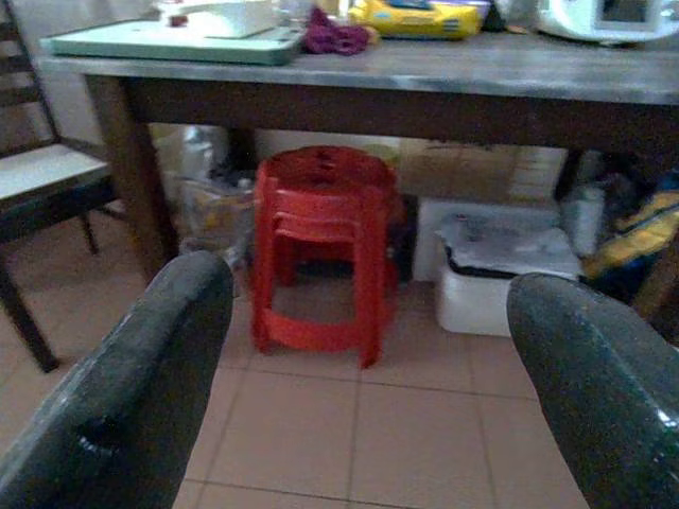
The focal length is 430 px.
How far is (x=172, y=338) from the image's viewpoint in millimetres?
67

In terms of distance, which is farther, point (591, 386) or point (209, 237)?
point (209, 237)

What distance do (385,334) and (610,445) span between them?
3.551ft

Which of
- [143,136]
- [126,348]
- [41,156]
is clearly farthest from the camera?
[41,156]

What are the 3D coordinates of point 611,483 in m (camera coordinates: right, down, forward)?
(0.042, 0.036, 0.066)

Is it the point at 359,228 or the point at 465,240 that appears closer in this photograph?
the point at 359,228

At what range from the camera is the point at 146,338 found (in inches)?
2.59

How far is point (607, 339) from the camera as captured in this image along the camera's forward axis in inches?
2.73

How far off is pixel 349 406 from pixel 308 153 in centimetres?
58.5

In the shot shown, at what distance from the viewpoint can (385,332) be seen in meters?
1.133

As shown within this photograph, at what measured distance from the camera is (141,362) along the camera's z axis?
62mm

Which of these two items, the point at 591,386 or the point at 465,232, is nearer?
the point at 591,386

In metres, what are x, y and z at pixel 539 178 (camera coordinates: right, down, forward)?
(0.533, -0.204, 1.153)

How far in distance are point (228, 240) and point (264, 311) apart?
10.07 inches

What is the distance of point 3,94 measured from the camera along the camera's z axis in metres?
1.040

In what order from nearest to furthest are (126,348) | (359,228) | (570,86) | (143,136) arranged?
(126,348)
(570,86)
(143,136)
(359,228)

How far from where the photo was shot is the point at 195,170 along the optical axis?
4.029 ft

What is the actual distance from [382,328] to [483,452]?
337 mm

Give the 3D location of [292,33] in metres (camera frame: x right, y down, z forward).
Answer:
(-0.080, -0.354, 0.682)

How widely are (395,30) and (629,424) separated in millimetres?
909

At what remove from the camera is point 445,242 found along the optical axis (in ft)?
3.499

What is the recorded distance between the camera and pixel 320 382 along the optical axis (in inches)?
39.67

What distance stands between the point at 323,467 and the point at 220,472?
203 mm
